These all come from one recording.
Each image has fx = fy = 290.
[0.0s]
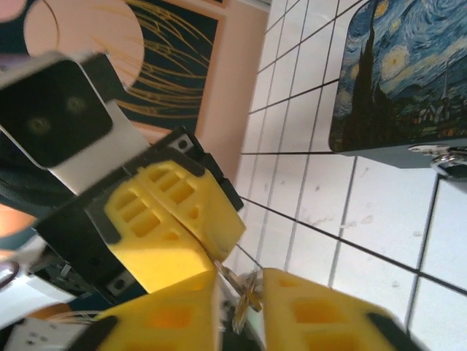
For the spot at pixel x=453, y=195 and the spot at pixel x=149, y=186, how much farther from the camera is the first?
Looks like 0.090 metres.
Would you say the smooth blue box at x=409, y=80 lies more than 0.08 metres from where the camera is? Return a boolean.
True
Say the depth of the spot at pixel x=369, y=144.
0.202 metres or so.
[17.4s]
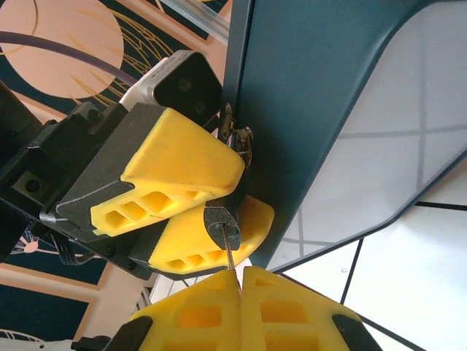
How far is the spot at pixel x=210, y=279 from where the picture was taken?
Around 0.081 metres.
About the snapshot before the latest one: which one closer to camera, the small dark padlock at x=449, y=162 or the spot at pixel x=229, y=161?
The small dark padlock at x=449, y=162 is in front.
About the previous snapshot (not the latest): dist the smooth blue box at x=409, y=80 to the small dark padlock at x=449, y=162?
0.057 metres
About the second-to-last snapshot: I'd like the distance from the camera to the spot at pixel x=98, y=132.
Somewhere near 0.149 metres.
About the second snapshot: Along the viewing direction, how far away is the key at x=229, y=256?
Approximately 0.113 metres.
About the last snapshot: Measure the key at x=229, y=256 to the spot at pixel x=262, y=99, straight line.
Close to 0.065 metres.
